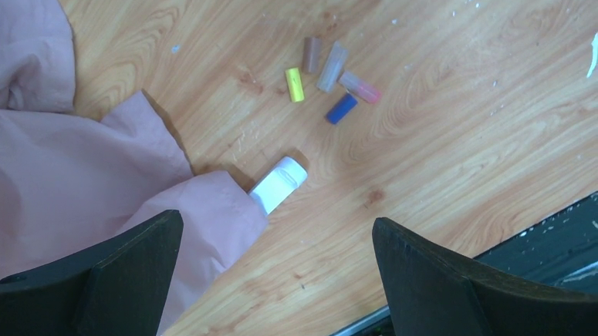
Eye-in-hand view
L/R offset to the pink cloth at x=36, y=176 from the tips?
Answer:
left: 24.8 centimeters
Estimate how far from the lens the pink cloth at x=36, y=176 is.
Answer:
33.8 centimeters
